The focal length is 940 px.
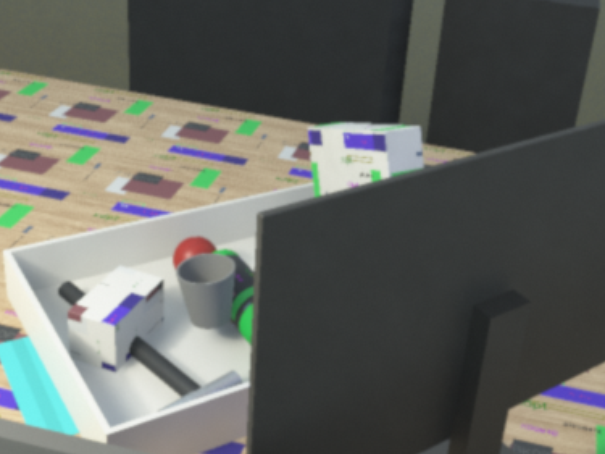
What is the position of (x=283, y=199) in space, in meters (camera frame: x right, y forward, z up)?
(-0.031, 1.519, 0.044)

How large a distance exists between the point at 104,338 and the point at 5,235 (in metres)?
0.381

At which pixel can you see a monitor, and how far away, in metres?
[444, 317], 0.894 metres

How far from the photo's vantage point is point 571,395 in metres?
1.237

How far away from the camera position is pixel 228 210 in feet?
4.835

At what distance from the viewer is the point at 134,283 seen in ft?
4.152

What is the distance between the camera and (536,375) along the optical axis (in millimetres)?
1043

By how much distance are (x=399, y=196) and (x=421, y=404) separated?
259 mm

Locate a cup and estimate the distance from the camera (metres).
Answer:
(207, 298), 1.218 metres

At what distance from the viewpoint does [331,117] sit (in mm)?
2811

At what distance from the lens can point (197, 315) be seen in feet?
4.069

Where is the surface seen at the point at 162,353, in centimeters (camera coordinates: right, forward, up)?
(-18.3, 126.3, -16.4)

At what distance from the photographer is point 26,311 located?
126.1 centimetres

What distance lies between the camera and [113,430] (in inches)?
40.68

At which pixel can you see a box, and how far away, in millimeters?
[115, 317], 1200 millimeters
